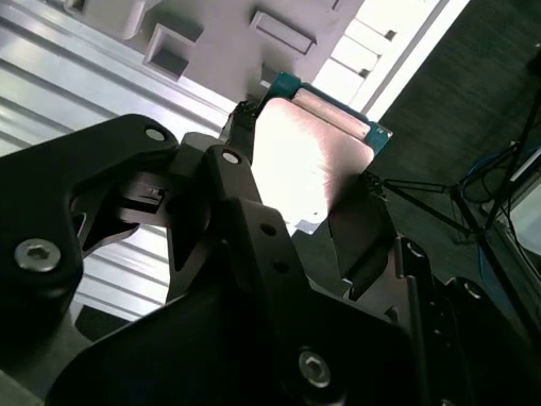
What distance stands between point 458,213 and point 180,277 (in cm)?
143.7

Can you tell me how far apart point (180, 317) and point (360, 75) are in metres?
0.361

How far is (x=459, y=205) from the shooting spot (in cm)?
124.6

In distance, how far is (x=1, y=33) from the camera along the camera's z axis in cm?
37.7

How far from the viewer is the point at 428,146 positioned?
4.446ft

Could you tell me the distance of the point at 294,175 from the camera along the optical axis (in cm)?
14.8

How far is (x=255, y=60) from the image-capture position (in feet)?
1.234

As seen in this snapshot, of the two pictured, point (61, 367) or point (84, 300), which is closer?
point (61, 367)

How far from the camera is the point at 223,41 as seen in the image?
0.368 metres

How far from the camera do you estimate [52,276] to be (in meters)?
0.062

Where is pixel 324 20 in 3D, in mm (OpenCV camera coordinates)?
(46, -155, 353)

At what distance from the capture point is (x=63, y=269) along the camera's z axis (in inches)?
2.49

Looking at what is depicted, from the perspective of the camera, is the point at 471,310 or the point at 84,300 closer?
the point at 471,310

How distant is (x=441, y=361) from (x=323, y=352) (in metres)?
0.026

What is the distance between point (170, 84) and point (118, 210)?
0.325 m

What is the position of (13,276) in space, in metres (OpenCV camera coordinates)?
(-0.036, 0.010, 0.059)

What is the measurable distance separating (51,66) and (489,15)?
1.137 metres

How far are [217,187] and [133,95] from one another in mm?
351

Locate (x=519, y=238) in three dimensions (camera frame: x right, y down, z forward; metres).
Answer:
(0.825, 0.118, 1.390)

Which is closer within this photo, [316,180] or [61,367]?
[61,367]

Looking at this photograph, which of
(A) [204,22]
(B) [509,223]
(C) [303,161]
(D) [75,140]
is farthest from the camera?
(B) [509,223]

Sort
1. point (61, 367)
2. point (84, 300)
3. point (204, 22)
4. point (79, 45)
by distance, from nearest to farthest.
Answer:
1. point (61, 367)
2. point (204, 22)
3. point (79, 45)
4. point (84, 300)

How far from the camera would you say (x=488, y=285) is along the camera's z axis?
166.6 centimetres
